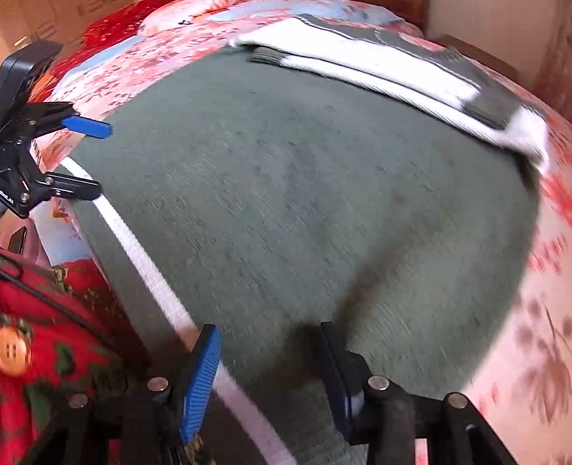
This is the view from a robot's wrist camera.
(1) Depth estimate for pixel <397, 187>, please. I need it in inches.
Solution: 6.3
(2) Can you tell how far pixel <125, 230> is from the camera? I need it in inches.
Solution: 6.3
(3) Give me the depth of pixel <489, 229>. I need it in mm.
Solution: 137
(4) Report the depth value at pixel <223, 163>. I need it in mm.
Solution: 183
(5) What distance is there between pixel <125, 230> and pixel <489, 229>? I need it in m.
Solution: 0.233
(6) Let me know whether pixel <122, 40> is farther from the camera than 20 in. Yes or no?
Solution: Yes
